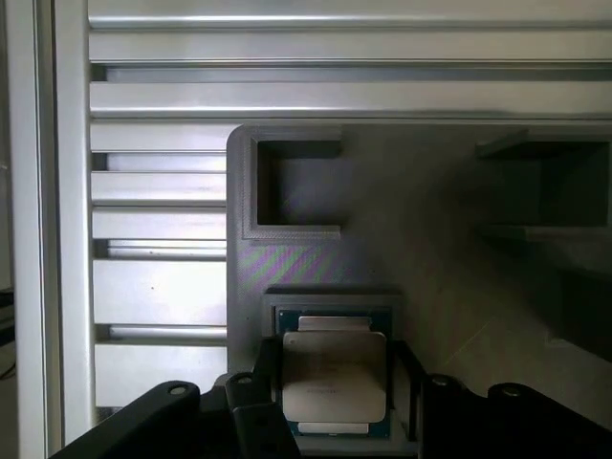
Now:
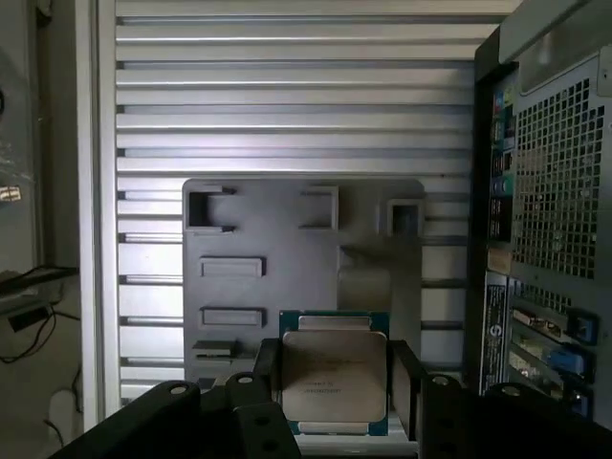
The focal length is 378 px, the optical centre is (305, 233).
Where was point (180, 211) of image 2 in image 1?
[220, 194]
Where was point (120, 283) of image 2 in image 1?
[97, 340]
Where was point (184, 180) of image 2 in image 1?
[228, 130]
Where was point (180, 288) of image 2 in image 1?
[220, 351]
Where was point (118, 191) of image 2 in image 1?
[92, 155]
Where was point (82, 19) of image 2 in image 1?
out of view
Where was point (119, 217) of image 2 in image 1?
[94, 207]
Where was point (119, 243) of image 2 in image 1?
[94, 258]
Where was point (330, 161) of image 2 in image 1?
[530, 90]
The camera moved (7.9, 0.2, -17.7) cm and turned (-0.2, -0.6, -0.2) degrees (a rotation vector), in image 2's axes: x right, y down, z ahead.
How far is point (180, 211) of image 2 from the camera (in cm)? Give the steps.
In image 1: (220, 194)
Lens distortion: small
With the camera's turn undone = (220, 194) rotated by (0.2, 0.6, 0.2) degrees = (224, 192)
Parallax in x = 224 - 180 = 44 px
Pixels from centre = 224 - 305 = -81 px
Depth = (focal length * move right - pixels from centre * move ahead) / parallax = (378 * 7.9 - (-81) * (-17.7)) / 44 = (2986.2 - 1433.7) / 44 = 1552.5 / 44 = 35.3 cm
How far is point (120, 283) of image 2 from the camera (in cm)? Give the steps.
In image 1: (97, 340)
Lens distortion: small
With the camera's turn undone = (97, 340) rotated by (0.2, 0.6, 0.2) degrees = (102, 337)
Parallax in y = 337 - 283 = 54 px
Pixels from centre = 337 - 233 = 104 px
Depth = (focal length * move down - pixels from centre * move ahead) / parallax = (378 * 0.2 - 104 * (-17.7)) / 54 = (75.6 - (-1840.8)) / 54 = 1916.4 / 54 = 35.5 cm
